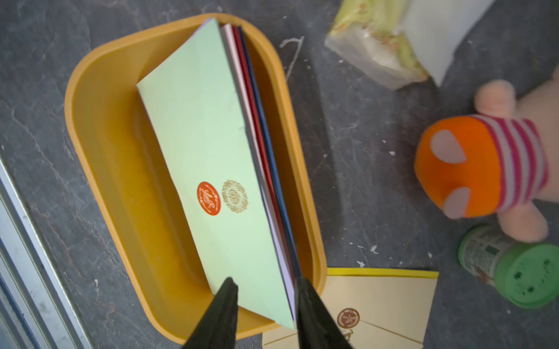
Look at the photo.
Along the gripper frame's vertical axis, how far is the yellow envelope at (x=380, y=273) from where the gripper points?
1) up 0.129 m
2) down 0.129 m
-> 2) down 0.129 m
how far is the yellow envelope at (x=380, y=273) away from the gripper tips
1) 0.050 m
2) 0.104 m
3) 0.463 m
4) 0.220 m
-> 4) 0.220 m
